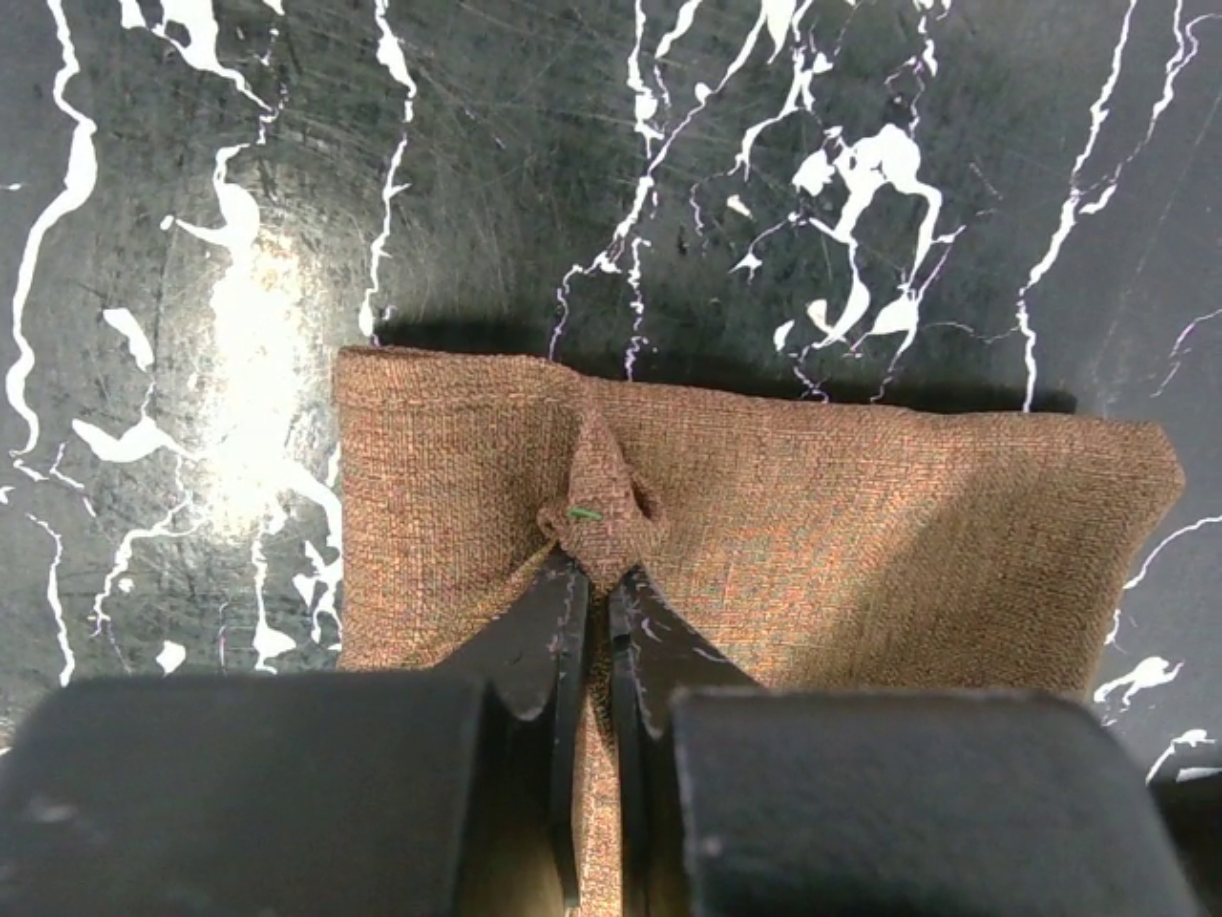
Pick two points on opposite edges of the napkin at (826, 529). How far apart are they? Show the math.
True size ≈ 17.0 cm
Endpoints: (344, 506), (1139, 544)
Size in pixels = √((1139 - 344)² + (544 - 506)²) = 796 px
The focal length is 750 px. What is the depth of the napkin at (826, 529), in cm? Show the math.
Depth = focal length × true size / size in pixels = 750 × 17.0 / 796 = 16.0 cm
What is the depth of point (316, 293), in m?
0.14
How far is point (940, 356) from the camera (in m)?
0.16
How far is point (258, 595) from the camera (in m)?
0.15
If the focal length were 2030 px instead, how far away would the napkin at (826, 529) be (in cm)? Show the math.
Depth = focal length × true size / size in pixels = 2030 × 17.0 / 796 = 43.4 cm
